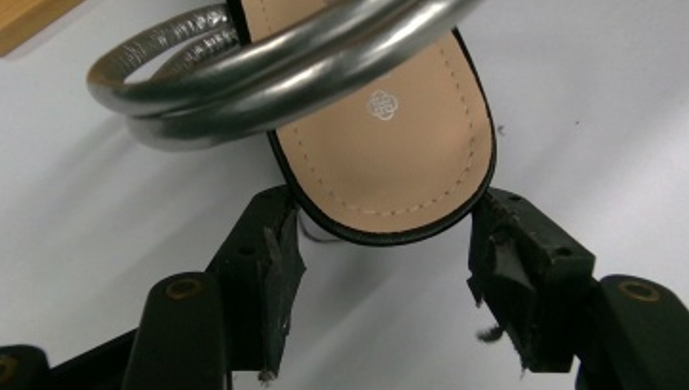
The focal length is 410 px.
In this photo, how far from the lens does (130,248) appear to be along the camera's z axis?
13.9 cm

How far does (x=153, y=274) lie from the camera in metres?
0.14

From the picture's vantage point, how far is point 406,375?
0.455 ft

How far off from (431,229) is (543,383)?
9.3 centimetres

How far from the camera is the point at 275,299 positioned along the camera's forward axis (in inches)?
3.10

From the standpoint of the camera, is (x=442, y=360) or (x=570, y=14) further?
(x=570, y=14)

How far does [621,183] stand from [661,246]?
0.03 m

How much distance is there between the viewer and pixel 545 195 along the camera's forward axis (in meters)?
0.15

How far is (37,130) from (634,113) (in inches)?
8.60

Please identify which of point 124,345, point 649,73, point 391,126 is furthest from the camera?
point 649,73

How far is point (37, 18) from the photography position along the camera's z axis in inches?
5.60

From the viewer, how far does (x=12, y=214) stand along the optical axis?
0.453 ft

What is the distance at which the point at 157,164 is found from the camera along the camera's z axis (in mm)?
143

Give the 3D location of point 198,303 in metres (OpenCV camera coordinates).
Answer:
(-0.023, 0.017, 0.065)

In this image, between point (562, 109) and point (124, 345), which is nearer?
point (124, 345)

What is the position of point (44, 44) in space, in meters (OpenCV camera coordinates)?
(-0.105, -0.053, 0.147)

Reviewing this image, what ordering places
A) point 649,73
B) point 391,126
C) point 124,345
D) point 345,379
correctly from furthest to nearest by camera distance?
point 649,73, point 345,379, point 391,126, point 124,345

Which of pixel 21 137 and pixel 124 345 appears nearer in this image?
pixel 124 345

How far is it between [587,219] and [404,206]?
0.323 feet

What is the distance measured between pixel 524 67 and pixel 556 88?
1.5 cm

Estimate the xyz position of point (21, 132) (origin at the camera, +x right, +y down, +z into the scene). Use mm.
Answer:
(-110, -21, 142)

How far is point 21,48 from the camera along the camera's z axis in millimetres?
146

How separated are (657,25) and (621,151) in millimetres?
56
